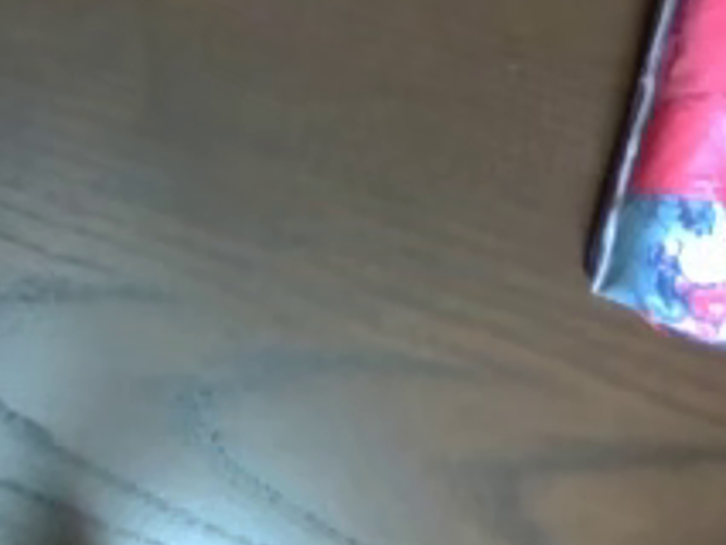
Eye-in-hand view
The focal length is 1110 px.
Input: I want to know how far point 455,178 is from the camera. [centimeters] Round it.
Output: It's roughly 36 cm from the lens.
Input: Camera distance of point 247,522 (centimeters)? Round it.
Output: Looks like 38 cm.
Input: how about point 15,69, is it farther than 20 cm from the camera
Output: Yep
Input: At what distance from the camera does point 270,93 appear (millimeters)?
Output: 351 mm from the camera.
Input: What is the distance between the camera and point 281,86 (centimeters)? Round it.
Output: I'd say 35 cm.
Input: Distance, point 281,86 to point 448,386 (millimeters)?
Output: Roughly 114 mm in a straight line.
